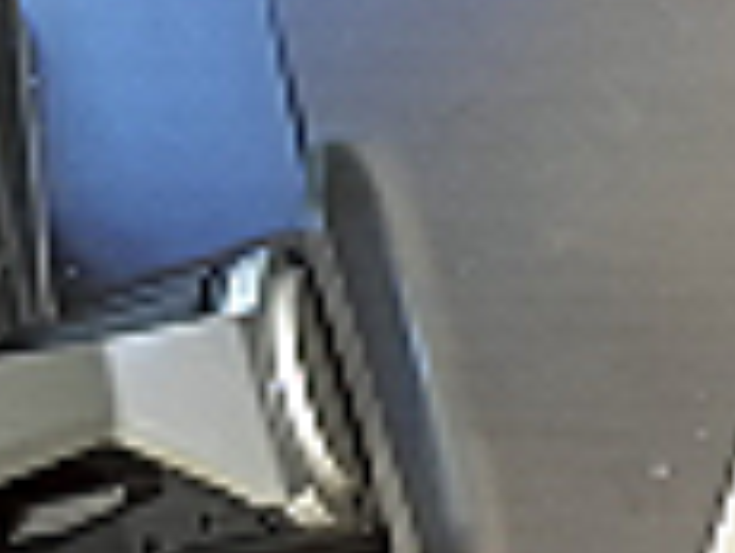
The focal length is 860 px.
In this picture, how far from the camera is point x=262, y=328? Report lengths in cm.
~32.8 centimetres

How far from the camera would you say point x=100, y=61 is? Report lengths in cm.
~48.7 centimetres

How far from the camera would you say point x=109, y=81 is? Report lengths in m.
~0.484 metres

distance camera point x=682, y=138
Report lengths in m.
~0.378 metres

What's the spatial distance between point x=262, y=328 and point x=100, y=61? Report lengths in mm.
~243 millimetres

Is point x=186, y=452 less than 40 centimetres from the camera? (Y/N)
Y

